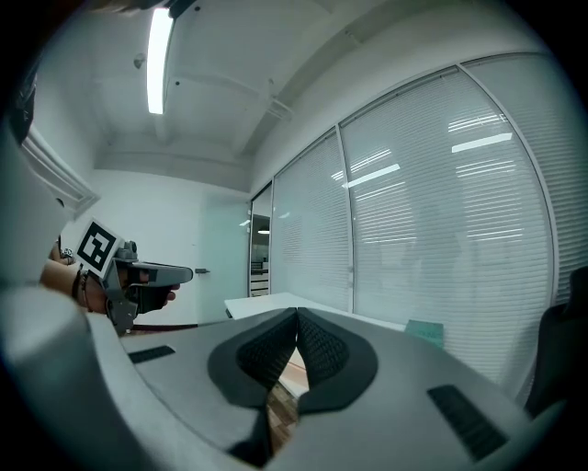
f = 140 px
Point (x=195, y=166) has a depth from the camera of 2.18 metres.
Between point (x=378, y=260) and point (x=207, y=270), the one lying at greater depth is point (x=207, y=270).
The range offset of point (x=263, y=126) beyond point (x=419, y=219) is 1.73 metres.
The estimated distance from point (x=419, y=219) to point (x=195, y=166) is 3.26 metres.
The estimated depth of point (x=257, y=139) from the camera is 2.58 metres.
